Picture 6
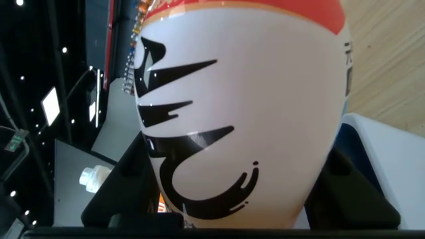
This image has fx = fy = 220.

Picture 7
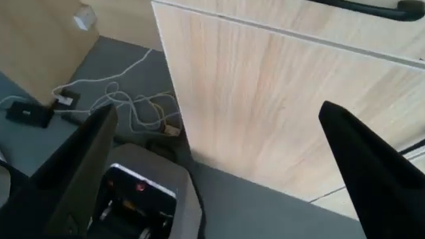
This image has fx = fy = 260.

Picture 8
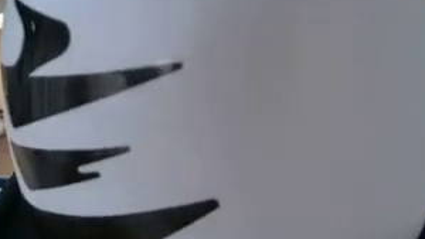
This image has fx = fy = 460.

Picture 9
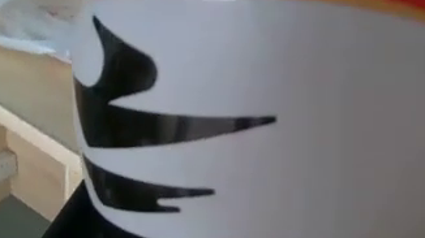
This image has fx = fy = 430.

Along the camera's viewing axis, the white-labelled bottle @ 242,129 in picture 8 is 5.8 cm out.
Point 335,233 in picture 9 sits 6.1 cm from the camera.
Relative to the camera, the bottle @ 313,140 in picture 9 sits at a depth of 5.6 cm.
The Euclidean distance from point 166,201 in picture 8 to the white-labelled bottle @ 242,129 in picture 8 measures 1.4 cm.
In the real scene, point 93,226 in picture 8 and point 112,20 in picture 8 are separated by 2.9 cm, point to point.
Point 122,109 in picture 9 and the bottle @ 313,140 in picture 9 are 2.8 cm apart.
